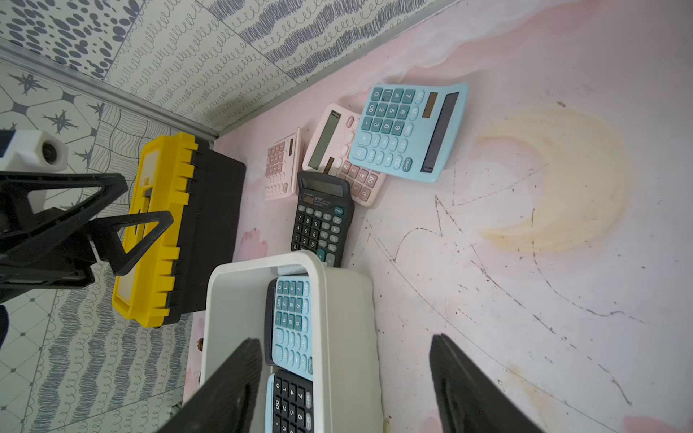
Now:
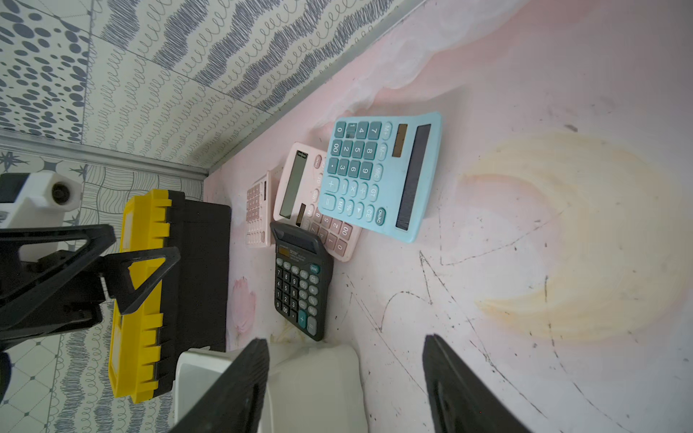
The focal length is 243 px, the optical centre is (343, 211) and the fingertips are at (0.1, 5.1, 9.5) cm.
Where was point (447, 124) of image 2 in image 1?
[469, 96]
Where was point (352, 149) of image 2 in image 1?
[386, 110]
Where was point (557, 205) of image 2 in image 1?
[546, 158]
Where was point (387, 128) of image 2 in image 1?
[420, 95]
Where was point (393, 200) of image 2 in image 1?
[419, 151]
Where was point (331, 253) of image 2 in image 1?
[355, 199]
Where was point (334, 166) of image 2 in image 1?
[368, 124]
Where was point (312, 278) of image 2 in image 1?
[335, 219]
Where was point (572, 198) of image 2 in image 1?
[557, 153]
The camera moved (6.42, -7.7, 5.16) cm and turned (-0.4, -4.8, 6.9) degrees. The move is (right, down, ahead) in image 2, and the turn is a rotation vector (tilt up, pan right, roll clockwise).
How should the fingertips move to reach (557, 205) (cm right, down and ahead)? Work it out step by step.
In image 1: (546, 158)
Lens distortion: small
Corrected for the turn = (546, 158) rotated by (0.4, 4.8, -6.9) degrees = (575, 125)
Disparity in y = 125 - 205 = -80 px
Pixels from centre = 125 - 211 = -86 px
Depth = (focal length * move down - pixels from centre * move ahead) / disparity = (243 * (-7.7) - (-86) * 5.16) / (-80) = (-1871.1 - (-443.76)) / (-80) = -1427.34 / (-80) = 17.8 cm
Right of the camera = (x - centre x) * depth / focal length = (557 - 343) * 17.8 / 243 = 15.7 cm
Down from the camera = (y - centre y) * depth / focal length = (205 - 211) * 17.8 / 243 = -0.4 cm
Offset = (right, down, depth) - fingertips = (15.7, -0.4, 17.8) - (0.1, 5.1, 9.5) = (15.6, -5.5, 8.3) cm
Is that point where the fingertips would close? no
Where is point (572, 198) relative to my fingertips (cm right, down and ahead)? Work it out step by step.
In image 1: (557, 153)
Lens distortion: small
Corrected for the turn = (557, 153) rotated by (0.4, 4.8, -6.9) degrees = (587, 118)
Disparity in y = 118 - 198 = -80 px
Pixels from centre = 118 - 211 = -93 px
Depth = (focal length * move down - pixels from centre * move ahead) / disparity = (243 * (-7.7) - (-93) * 5.16) / (-80) = (-1871.1 - (-479.88)) / (-80) = -1391.22 / (-80) = 17.4 cm
Right of the camera: about 16.5 cm
Down from the camera: about -0.8 cm
Offset = (right, down, depth) - fingertips = (16.5, -0.8, 17.4) - (0.1, 5.1, 9.5) = (16.4, -5.9, 7.9) cm
Is that point where the fingertips would close? no
